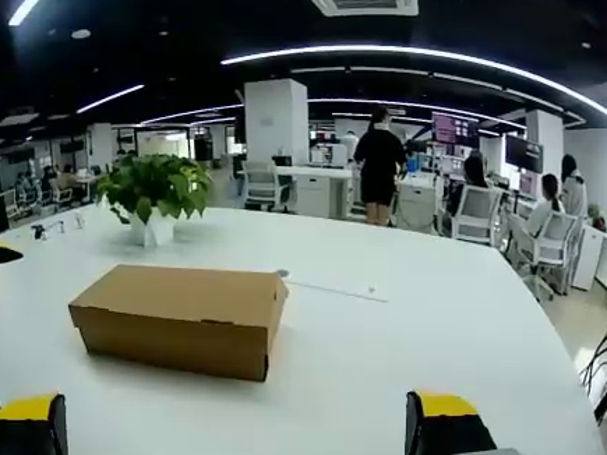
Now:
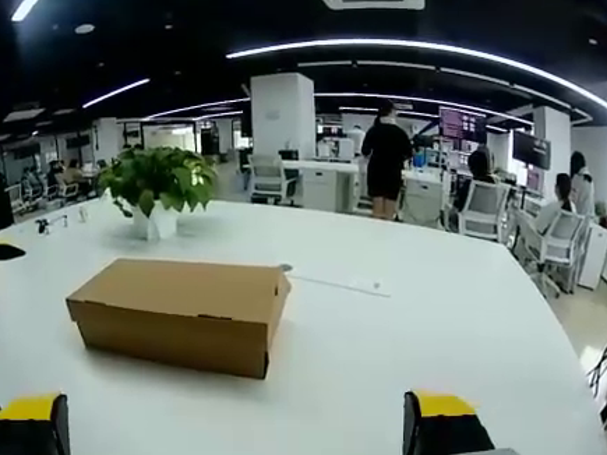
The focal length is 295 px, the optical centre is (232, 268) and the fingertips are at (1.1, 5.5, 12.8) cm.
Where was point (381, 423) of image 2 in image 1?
[380, 425]
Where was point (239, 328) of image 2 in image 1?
[239, 332]
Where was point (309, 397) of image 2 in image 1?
[308, 399]
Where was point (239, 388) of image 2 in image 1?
[240, 391]
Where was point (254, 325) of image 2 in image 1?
[255, 329]
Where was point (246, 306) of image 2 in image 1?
[245, 310]
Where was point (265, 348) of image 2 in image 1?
[265, 351]
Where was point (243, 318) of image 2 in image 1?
[243, 323]
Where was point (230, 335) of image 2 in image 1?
[231, 339]
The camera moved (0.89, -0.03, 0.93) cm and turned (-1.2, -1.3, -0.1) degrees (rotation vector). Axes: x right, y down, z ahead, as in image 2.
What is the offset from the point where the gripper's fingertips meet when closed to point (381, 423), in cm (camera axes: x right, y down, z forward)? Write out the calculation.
Match in image 1: (380, 425)
Lens distortion: too large to triangulate
Depth by eye ≈ 26.8 cm
Right of the camera ≈ 16.9 cm
Down from the camera ≈ 17.5 cm
From the fingertips = (right, down, depth) - fingertips = (16.9, 17.5, 26.8) - (1.1, 5.5, 12.8) = (15.8, 12.0, 14.0) cm
Between the fingers? no
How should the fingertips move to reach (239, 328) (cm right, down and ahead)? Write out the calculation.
Match in image 1: (239, 332)
Lens distortion: small
Without the rotation = (239, 332) rotated by (1.2, 1.3, 0.1) degrees = (246, 326)
Shift in x = 246 - 239 = 7 px, too small to triangulate
Depth by eye ≈ 33.2 cm
Right of the camera = (x - centre x) * depth / focal length = (239 - 232) * 33.2 / 295 = 0.8 cm
Down from the camera = (y - centre y) * depth / focal length = (328 - 268) * 33.2 / 295 = 6.8 cm
From the fingertips = (right, down, depth) - fingertips = (0.8, 6.8, 33.2) - (1.1, 5.5, 12.8) = (-0.3, 1.3, 20.4) cm
Between the fingers? no
